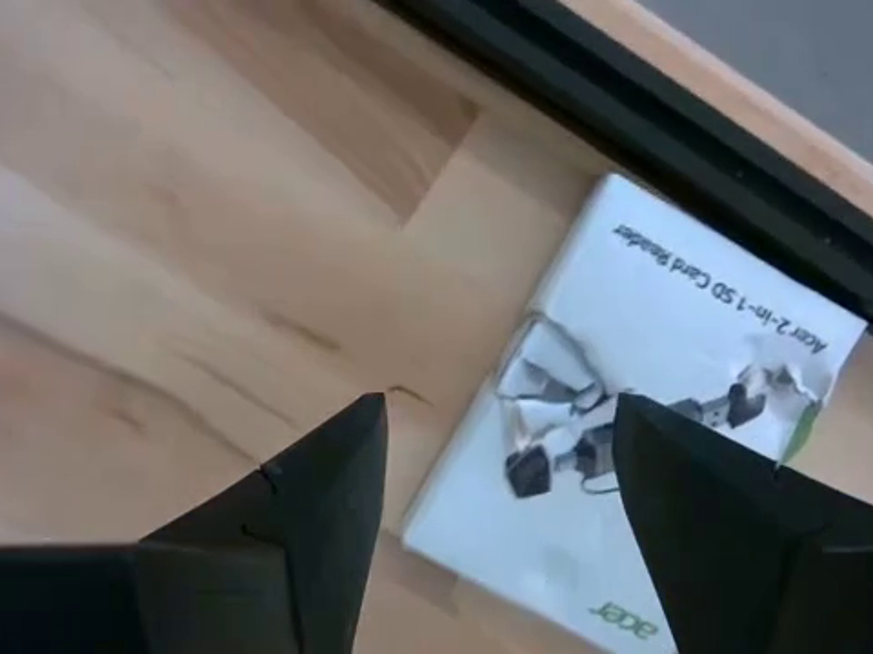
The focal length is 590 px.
Q: Say someone nudges the card at (677,336) straight away from the middle of the picture. Would it slide right or left?
A: Right.
Q: Tapping the card at (677,336) on its left edge sends it which way, away from the centre or toward the centre of the image?
A: Away from the centre.
